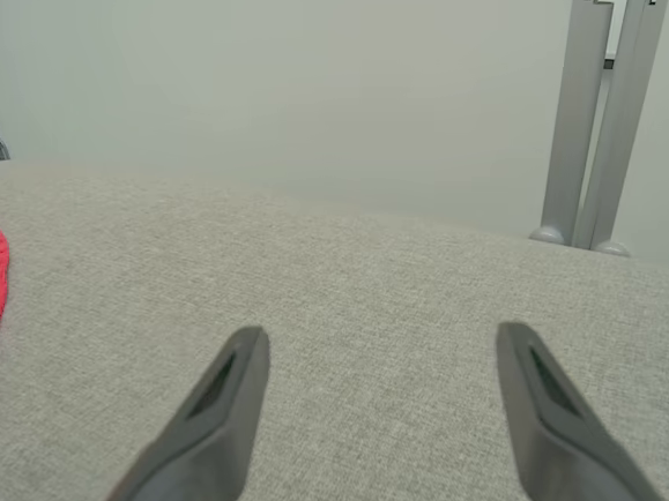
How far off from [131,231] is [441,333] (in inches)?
8.35

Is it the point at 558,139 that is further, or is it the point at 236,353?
the point at 558,139

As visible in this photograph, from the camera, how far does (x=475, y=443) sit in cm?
18.6

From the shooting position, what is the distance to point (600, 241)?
1.978 ft

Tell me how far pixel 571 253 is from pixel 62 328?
270 millimetres

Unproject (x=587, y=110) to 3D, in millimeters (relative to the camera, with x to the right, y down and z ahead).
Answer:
(251, -138, 564)

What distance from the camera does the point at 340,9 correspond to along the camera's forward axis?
2.145ft

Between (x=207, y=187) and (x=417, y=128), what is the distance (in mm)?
304

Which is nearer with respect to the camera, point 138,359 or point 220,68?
point 138,359

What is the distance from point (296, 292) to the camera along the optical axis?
279 millimetres

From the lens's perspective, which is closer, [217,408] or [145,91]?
[217,408]

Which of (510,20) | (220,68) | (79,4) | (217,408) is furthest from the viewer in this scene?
(79,4)

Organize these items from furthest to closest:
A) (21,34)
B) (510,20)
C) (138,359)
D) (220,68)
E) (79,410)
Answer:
(21,34), (220,68), (510,20), (138,359), (79,410)

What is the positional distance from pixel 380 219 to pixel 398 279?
92mm

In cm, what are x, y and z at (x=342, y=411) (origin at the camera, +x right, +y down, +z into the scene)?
(0.3, 5.9, 20.3)

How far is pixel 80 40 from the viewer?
0.88 m

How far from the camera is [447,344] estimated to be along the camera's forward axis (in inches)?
9.27

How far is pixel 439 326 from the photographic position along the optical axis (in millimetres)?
249

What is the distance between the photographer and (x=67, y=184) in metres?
0.46

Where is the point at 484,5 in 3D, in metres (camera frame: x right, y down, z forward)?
(0.149, -0.241, 0.574)

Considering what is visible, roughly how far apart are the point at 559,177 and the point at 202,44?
0.48 metres

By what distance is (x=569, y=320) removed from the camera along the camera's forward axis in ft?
0.82

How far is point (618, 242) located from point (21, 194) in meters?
0.56
